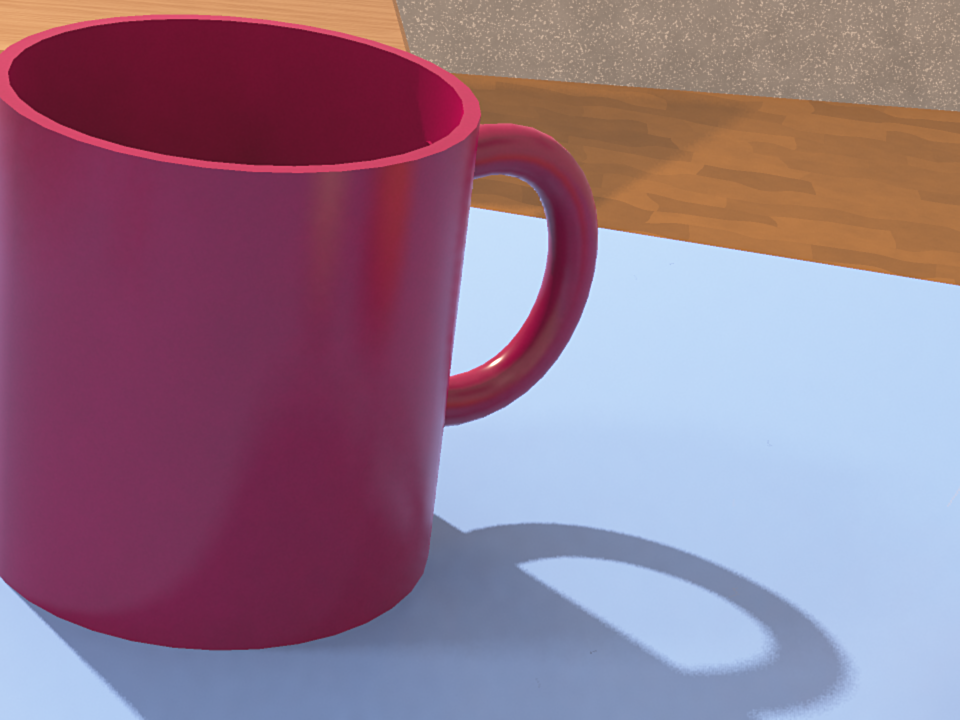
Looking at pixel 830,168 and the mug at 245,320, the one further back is pixel 830,168.
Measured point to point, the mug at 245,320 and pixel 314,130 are 8.0 centimeters apart.
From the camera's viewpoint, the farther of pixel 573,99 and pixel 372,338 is pixel 573,99.
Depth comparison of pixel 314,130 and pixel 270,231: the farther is pixel 314,130.
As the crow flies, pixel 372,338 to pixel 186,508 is 4.3 centimeters.
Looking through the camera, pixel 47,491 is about 38.8 centimeters away.
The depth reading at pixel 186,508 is 38.0 centimeters.
